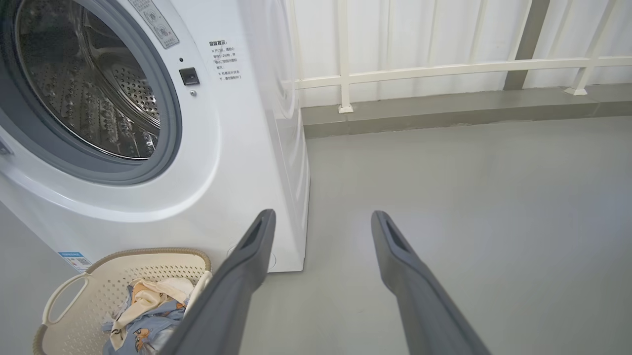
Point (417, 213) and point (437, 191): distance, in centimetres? 11.9cm
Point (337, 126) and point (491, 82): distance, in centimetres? 79.3cm
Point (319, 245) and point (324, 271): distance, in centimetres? 7.8cm
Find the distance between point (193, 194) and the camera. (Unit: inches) 16.9in
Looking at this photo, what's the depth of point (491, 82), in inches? 45.4in
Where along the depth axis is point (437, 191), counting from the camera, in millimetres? 729mm
